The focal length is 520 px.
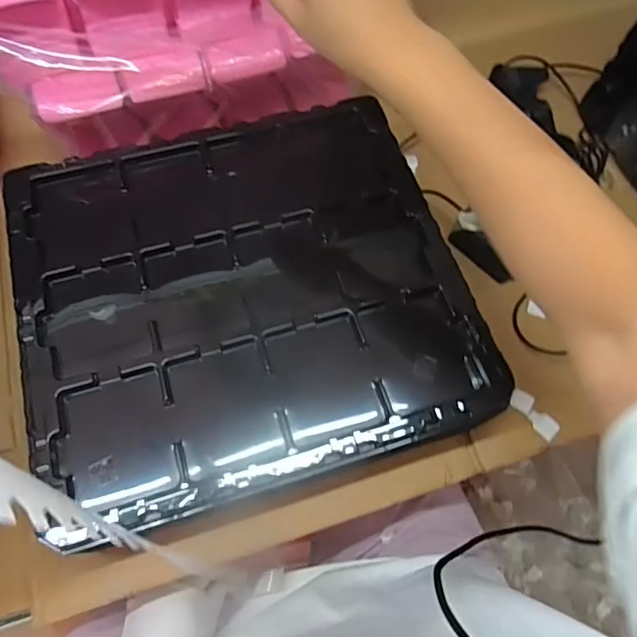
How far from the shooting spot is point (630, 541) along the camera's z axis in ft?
0.843

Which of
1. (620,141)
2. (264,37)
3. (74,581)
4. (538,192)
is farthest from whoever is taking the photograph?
(620,141)

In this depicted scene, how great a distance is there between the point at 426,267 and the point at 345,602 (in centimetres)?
30.8

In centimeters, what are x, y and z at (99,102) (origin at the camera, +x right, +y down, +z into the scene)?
(-20.1, -19.9, 46.5)

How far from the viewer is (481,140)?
31.0 cm

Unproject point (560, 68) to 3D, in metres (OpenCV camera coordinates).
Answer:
(0.294, -0.305, 0.625)

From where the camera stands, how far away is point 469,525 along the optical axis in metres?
0.574

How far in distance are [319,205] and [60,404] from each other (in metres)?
0.301

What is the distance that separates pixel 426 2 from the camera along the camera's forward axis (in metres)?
0.715

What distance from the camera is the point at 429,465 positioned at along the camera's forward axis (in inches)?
18.85

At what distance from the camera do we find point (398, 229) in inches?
19.16

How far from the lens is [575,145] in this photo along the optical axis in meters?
0.588

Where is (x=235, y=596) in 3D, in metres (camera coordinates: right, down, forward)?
(-0.085, 0.285, 0.541)

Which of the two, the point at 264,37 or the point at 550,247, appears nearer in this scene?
the point at 550,247

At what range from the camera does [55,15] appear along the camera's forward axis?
1.390ft

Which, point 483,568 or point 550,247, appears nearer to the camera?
point 550,247

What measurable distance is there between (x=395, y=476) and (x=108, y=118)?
44.8 centimetres

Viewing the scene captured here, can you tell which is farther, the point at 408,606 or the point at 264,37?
the point at 264,37

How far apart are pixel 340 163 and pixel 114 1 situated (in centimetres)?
24.1

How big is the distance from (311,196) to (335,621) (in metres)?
0.391

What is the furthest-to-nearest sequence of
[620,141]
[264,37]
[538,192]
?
[620,141] → [264,37] → [538,192]

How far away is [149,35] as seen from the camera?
18.55 inches

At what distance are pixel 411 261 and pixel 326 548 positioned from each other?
14.89 inches
